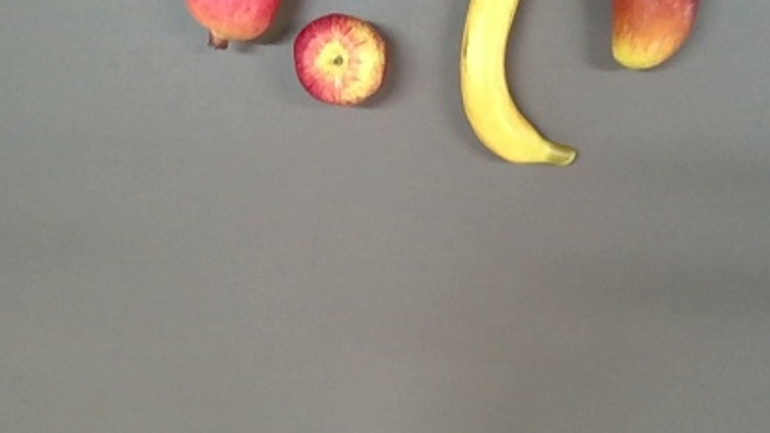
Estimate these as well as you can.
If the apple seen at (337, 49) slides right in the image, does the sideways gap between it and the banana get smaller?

Yes

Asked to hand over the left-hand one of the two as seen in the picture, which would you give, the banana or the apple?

The apple

